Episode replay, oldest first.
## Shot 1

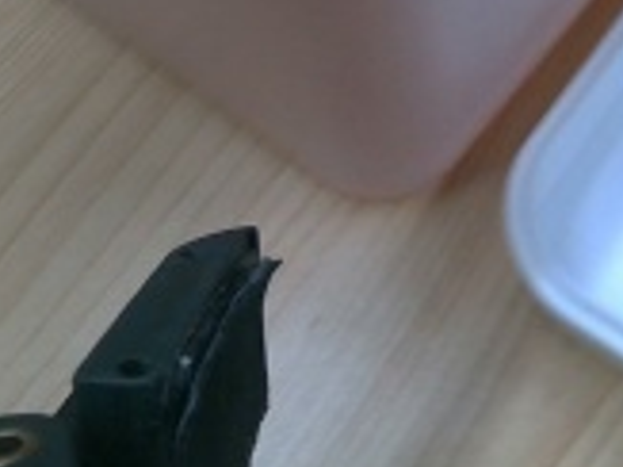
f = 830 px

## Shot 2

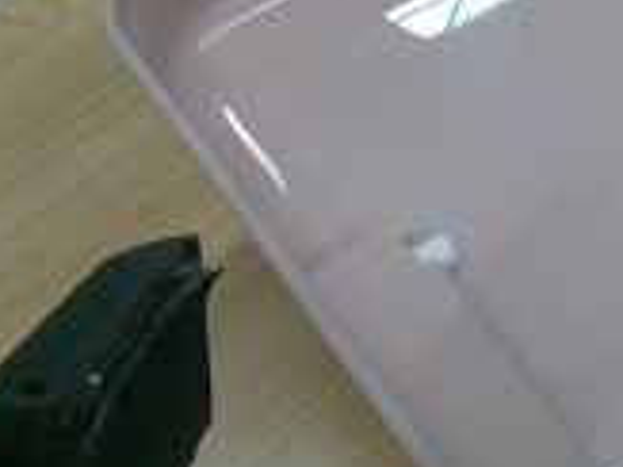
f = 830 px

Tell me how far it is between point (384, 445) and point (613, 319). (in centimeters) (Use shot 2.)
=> Roughly 9.9 centimeters.
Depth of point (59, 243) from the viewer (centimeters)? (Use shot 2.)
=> I'd estimate 24.7 centimeters.
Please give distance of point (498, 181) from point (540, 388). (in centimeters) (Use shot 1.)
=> Somewhere around 4.9 centimeters.
